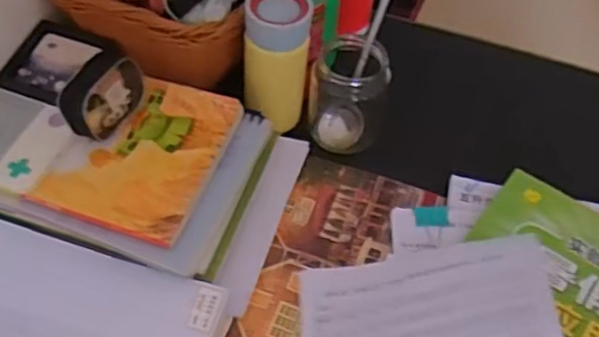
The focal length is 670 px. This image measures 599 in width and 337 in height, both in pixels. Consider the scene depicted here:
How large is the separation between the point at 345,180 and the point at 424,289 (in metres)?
0.16

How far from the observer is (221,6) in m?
0.66

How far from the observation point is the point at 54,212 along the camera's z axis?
0.60 m

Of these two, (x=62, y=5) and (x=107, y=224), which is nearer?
(x=107, y=224)

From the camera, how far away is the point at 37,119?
24.52 inches

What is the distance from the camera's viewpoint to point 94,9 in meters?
0.66

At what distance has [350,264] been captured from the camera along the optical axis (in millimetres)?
640

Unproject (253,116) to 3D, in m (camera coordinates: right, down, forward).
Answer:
(-0.046, -0.052, 0.663)

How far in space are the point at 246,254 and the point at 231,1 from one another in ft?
0.83

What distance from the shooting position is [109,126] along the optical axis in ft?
2.06

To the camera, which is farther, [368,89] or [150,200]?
[368,89]

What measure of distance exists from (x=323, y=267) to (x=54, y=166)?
0.871 feet

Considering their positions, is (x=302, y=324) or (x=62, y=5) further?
(x=62, y=5)

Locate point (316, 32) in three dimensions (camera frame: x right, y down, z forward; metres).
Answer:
(0.016, -0.138, 0.686)

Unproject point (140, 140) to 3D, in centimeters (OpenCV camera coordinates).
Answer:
(-15.1, -2.6, 63.1)

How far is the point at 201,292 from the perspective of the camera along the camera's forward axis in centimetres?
57.5

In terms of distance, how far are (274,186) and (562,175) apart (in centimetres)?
43.1

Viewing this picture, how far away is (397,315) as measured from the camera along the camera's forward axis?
575 millimetres

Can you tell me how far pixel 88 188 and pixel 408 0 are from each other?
3.247ft

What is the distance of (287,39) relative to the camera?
627 millimetres

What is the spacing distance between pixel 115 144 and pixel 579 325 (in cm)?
44.6
